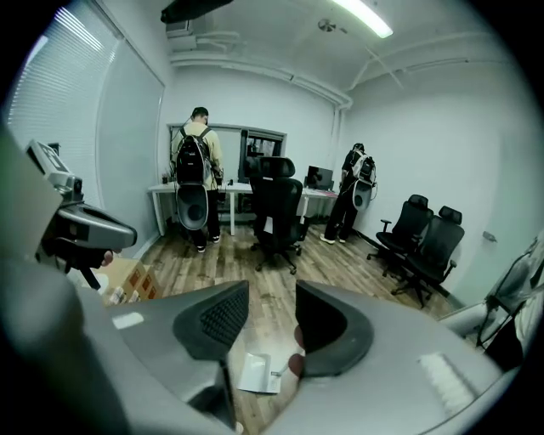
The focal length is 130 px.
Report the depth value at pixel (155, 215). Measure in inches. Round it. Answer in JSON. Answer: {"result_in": 63}
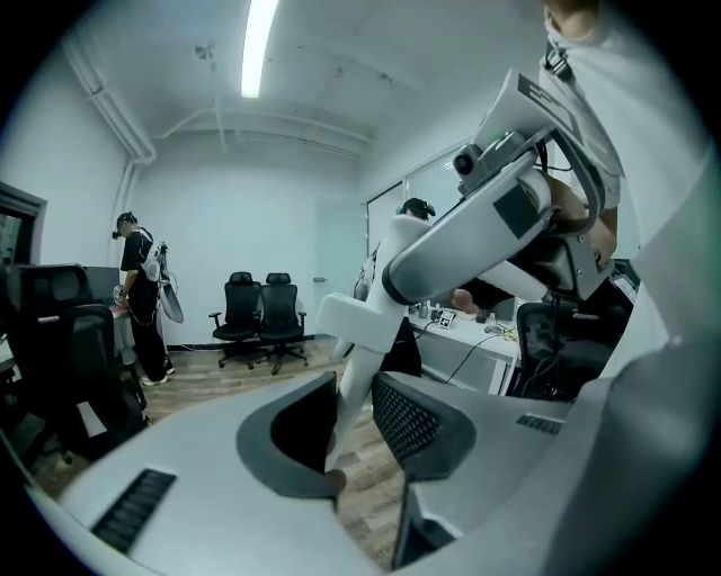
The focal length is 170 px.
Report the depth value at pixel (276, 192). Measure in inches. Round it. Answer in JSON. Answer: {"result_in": 89}
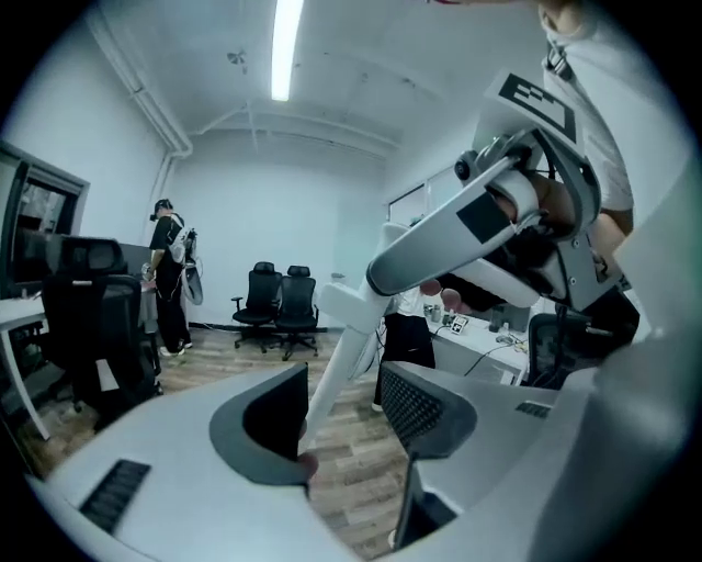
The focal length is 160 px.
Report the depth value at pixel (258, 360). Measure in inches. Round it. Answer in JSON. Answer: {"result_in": 66}
